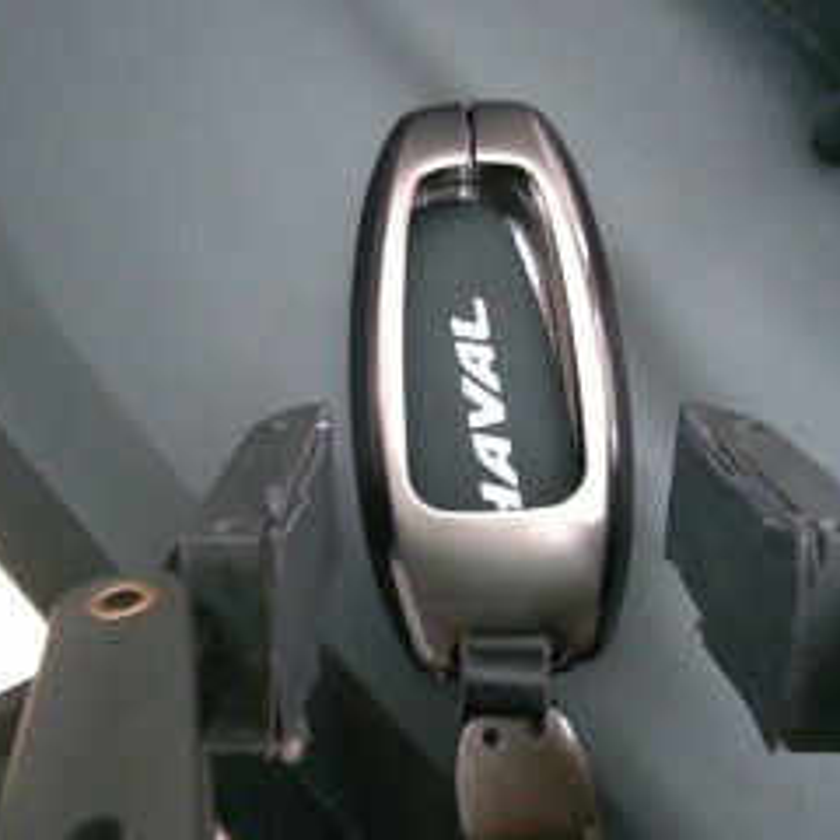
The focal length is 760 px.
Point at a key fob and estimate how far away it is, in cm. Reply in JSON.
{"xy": [488, 376], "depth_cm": 9.4}
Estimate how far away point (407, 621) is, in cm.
9.3
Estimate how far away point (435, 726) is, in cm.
12.2
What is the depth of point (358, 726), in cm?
12.2
